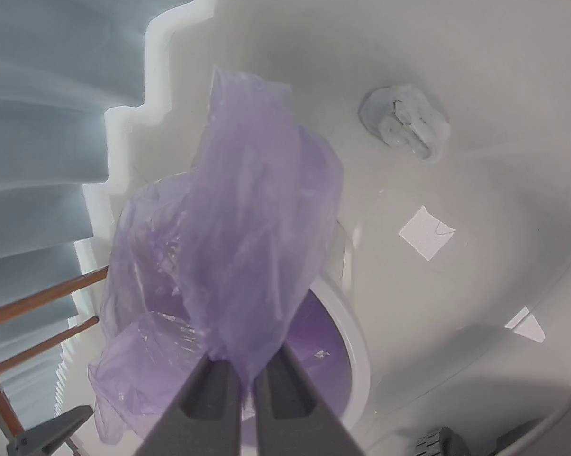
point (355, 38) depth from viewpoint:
28.4 cm
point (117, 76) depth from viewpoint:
31.8 cm
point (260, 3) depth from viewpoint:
29.8 cm
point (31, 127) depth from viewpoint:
25.9 cm
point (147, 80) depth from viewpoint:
37.7 cm
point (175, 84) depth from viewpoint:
36.4 cm
